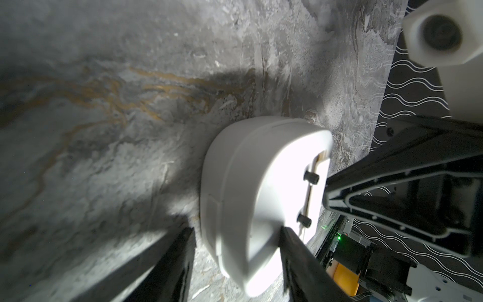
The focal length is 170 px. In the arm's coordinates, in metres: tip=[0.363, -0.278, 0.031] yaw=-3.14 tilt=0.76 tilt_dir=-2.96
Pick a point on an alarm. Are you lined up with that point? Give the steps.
Alarm: pixel (248, 183)
Where the gripper would land if lowered straight down: (238, 238)
Offset right in the image ≈ -0.005 m, after correcting for the viewing angle (in raw pixels, the point is right of the landing spot)
Offset up in the image ≈ 0.042 m
Image right, in the arm's axes = (cos(yaw), sin(yaw)) = (cos(-3.14), sin(-3.14)) = (-1.000, -0.002)
Image up, in the arm's axes = (-sin(yaw), cos(yaw)) = (0.002, -1.000)
Move = offset right × image right + offset up × image up = -0.005 × (-1.000, -0.002) + 0.042 × (0.002, -1.000) = (0.005, -0.042) m
Target = tip + move = (0.363, -0.278) + (0.005, -0.042) = (0.368, -0.320) m
Length of the move = √(0.005² + (-0.042)²) = 0.042 m
Lined up (within 0.02 m)? 0.042 ≥ 0.02, so no
